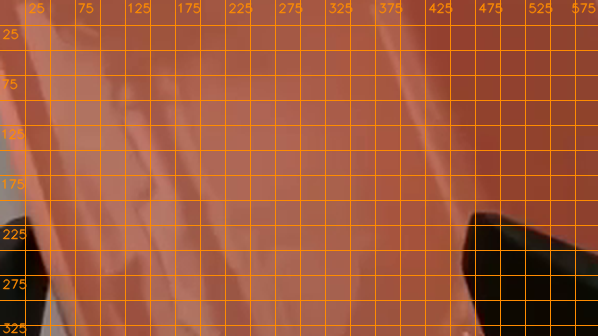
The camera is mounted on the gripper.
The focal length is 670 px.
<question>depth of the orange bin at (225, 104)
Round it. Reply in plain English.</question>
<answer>That's 22cm.</answer>
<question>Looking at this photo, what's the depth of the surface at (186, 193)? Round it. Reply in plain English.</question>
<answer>It's 21cm away.</answer>
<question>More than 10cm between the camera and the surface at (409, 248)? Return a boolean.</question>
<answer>true</answer>
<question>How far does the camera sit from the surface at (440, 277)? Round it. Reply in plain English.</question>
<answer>Its depth is about 24cm.</answer>
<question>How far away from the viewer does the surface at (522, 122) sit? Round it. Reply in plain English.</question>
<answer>About 22cm from the camera.</answer>
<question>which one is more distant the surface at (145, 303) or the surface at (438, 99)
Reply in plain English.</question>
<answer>Farther: the surface at (438, 99)</answer>
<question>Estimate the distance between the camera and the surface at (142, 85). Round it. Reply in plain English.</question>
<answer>I'd estimate 21cm.</answer>
